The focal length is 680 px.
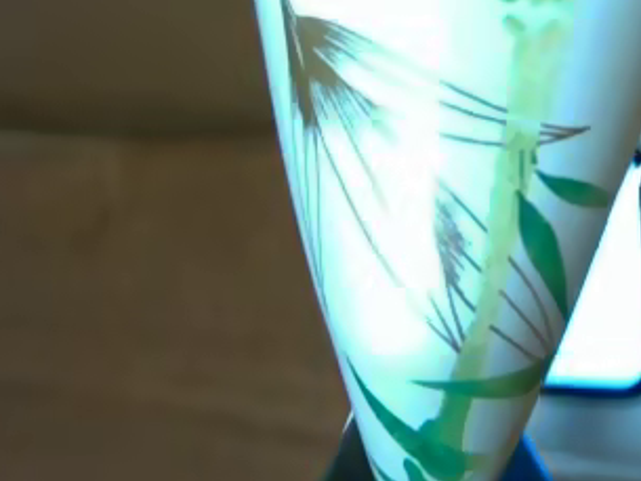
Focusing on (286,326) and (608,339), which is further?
(286,326)

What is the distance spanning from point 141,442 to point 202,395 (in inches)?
1.80

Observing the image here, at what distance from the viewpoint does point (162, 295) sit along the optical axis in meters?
0.436

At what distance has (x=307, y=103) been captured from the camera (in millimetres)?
64

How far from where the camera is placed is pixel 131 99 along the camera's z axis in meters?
0.451

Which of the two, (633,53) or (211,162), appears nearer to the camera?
(633,53)

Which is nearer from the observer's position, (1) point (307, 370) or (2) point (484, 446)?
(2) point (484, 446)

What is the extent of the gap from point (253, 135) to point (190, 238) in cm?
7.4

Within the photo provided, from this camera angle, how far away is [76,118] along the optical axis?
0.513 meters

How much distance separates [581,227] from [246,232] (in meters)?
0.358

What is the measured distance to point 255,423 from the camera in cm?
36.5

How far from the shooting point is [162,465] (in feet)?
1.281

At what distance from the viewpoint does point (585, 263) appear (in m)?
0.066

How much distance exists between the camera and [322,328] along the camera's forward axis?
36.0 centimetres

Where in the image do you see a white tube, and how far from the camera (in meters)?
(471, 133), 0.058 meters

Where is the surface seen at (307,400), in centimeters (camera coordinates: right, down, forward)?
(-0.4, 7.9, 35.1)

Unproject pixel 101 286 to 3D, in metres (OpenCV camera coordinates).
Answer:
(-0.138, 0.029, 0.471)

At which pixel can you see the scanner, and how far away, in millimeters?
[633, 311], 203 millimeters
